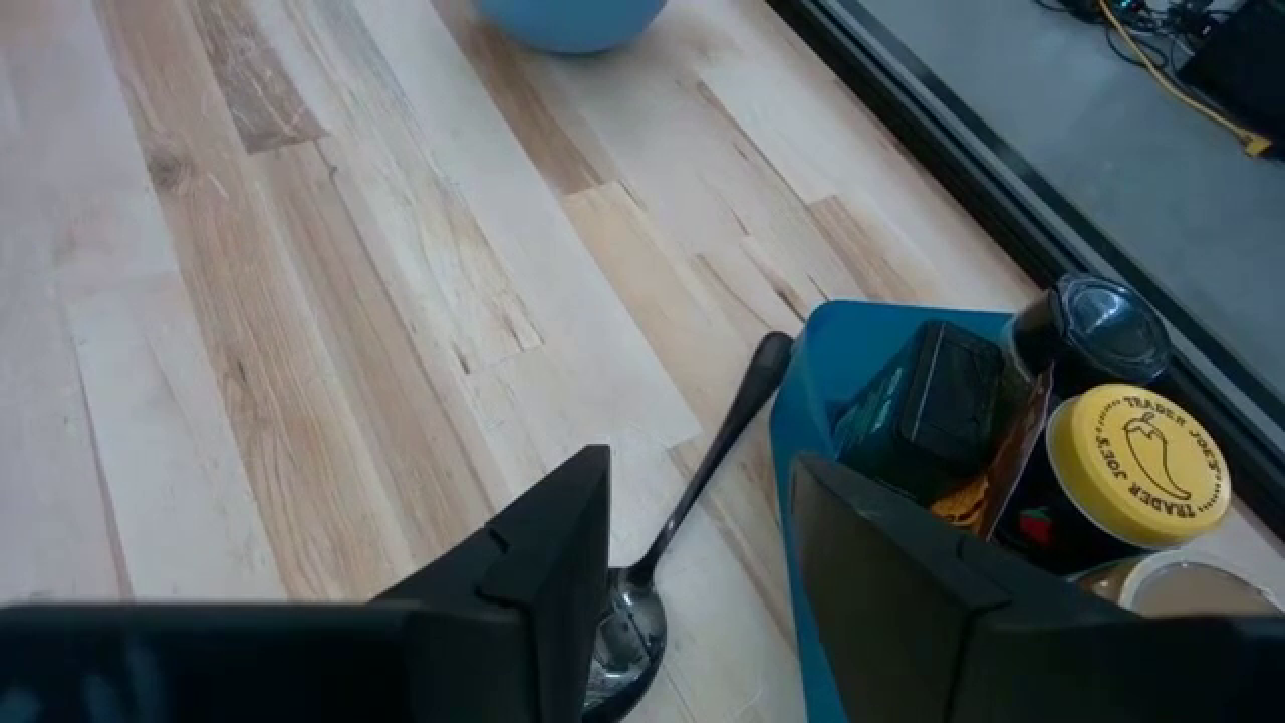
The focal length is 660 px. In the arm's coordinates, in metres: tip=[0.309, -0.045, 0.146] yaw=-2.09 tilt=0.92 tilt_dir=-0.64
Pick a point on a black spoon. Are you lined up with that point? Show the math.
Black spoon: pixel (631, 625)
Spot straight below the gripper: (612, 627)
Error right in the image ≈ 0.007 m
Error up in the image ≈ 0.002 m
Image right, in the arm's axes = (cos(yaw), sin(yaw)) = (cos(-2.09), sin(-2.09)) = (-0.496, -0.868)
Image up, in the arm's axes = (-sin(yaw), cos(yaw)) = (0.868, -0.496)
Move = error right × image right + error up × image up = 0.007 × (-0.496, -0.868) + 0.002 × (0.868, -0.496) = (-0.002, -0.007) m
New position = tip + move = (0.309, -0.045) + (-0.002, -0.007) = (0.307, -0.052) m
Distance to move = √((-0.002)² + (-0.007)²) = 0.007 m
Lined up (within 0.02 m)? 0.007 < 0.02, so yes
